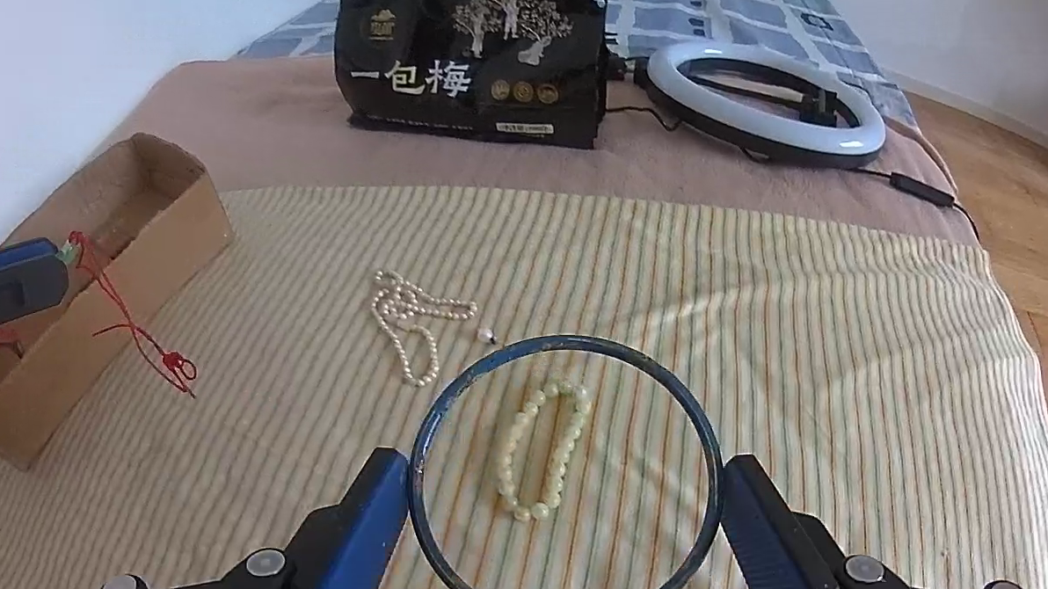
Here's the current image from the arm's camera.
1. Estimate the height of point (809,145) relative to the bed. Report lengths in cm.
2.5
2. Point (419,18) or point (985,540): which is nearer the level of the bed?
point (985,540)
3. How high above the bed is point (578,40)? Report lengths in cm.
8.7
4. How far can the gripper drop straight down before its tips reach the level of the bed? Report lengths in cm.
11.7
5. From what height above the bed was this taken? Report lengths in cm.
23.9
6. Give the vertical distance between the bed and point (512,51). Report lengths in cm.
7.3
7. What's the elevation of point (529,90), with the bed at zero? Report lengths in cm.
4.8
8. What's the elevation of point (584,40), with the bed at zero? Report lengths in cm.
8.8
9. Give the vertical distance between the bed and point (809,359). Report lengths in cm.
0.0
